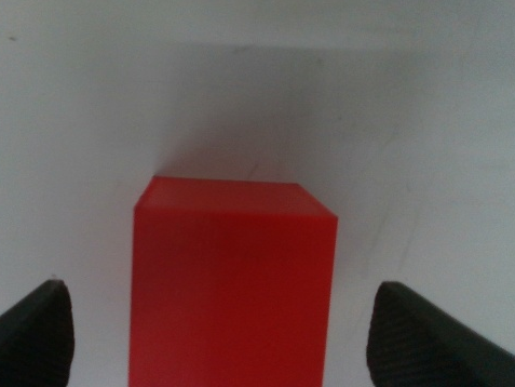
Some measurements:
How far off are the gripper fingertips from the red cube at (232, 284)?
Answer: 0.4 in
